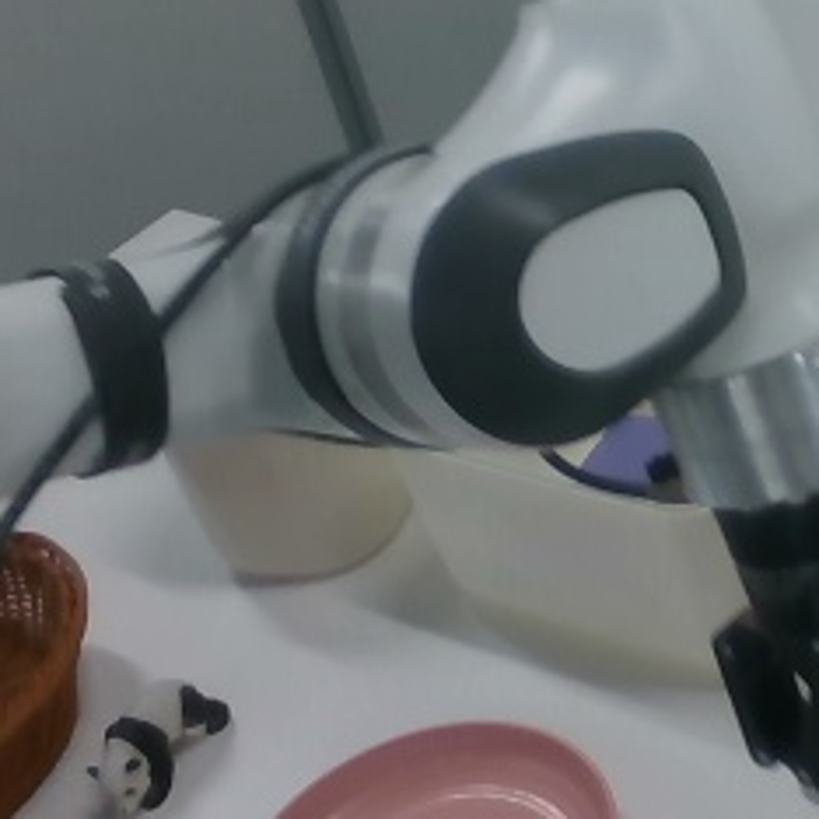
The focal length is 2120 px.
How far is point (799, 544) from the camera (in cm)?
71.0
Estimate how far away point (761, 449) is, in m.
0.694
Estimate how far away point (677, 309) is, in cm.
63.9
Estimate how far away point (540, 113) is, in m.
0.644
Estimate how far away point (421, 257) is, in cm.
61.7
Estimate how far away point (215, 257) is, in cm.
69.6
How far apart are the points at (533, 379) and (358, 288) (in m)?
0.065
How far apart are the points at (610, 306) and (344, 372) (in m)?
0.093
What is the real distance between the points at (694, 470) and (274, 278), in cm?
15.2
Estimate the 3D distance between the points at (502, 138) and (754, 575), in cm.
18.5
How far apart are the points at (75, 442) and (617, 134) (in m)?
0.192
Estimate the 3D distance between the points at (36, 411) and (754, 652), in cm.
28.6
